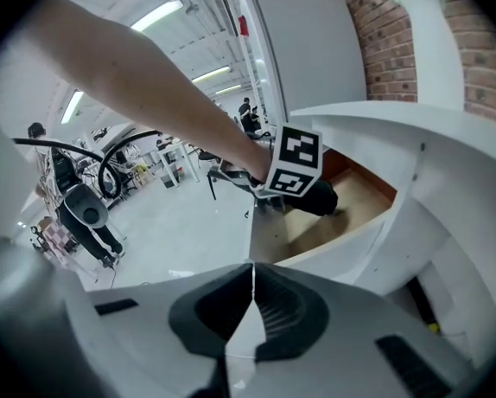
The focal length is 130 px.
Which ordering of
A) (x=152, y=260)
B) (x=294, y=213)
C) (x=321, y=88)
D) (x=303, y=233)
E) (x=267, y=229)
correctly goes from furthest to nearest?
(x=152, y=260) > (x=321, y=88) > (x=294, y=213) > (x=303, y=233) > (x=267, y=229)

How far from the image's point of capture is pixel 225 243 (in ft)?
3.201

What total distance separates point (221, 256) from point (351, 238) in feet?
2.911

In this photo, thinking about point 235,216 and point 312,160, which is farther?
point 235,216

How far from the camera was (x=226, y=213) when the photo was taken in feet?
4.259

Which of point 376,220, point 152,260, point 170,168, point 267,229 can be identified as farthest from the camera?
point 170,168

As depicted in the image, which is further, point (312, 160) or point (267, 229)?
point (267, 229)

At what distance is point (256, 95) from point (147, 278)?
70.90 inches

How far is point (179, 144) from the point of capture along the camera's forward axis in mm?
1940

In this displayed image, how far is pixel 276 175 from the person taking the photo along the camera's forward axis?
0.165m

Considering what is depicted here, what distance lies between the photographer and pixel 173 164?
253.0 centimetres

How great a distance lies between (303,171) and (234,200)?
1331 mm

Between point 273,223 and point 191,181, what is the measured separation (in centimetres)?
244.1

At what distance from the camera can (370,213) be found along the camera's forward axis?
22.2 cm

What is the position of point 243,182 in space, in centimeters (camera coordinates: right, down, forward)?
(-0.9, -3.2, 24.7)

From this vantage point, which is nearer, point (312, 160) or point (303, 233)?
point (312, 160)

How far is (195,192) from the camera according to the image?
194.0cm

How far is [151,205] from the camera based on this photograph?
2099 millimetres

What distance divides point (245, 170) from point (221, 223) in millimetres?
1026

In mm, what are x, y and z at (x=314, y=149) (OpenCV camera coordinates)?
(85, -64, 148)

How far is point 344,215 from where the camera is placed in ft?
0.891

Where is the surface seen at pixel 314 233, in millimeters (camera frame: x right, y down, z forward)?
(169, 89, 300)

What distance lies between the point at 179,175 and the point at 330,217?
10.249 ft
